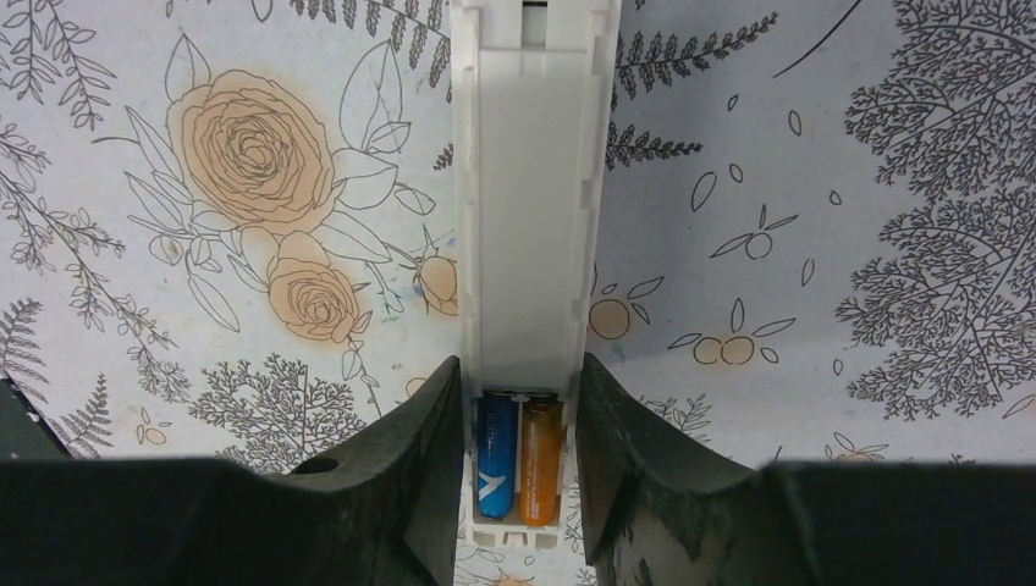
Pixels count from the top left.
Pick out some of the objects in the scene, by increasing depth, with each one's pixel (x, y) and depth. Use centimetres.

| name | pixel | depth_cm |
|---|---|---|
| blue battery | [497, 415] | 13.3 |
| orange battery | [543, 427] | 13.3 |

